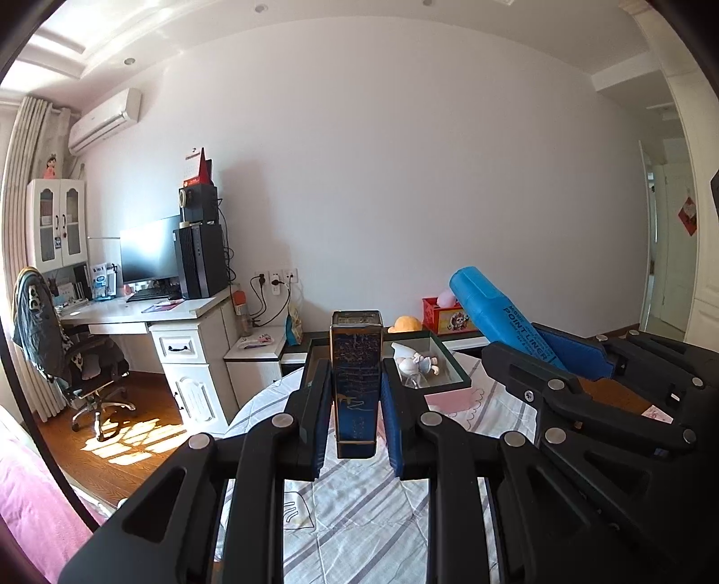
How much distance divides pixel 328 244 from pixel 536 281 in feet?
4.849

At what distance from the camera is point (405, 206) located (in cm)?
153.9

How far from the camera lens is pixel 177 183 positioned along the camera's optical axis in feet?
4.678

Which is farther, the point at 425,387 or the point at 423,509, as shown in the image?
the point at 425,387

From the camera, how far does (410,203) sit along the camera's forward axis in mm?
1535

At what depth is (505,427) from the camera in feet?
1.142

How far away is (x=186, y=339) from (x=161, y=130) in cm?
149.2

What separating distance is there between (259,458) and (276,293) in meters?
1.590

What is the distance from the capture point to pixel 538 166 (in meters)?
1.493

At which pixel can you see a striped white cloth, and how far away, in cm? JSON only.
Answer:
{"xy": [360, 517], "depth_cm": 23.7}

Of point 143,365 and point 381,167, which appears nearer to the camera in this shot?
point 381,167

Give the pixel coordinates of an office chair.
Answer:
[86,364]

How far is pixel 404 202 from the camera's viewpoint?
1.534 metres

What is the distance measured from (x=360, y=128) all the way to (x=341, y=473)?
1652 millimetres

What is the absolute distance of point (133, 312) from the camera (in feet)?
3.667

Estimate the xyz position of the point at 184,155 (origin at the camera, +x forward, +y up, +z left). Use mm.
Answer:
(1389, 911, 1097)

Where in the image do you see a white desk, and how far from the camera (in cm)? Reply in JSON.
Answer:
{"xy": [171, 315], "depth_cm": 105.9}

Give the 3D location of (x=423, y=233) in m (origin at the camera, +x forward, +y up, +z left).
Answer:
(1.578, 0.369, -0.421)

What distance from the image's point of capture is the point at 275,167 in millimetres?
1452
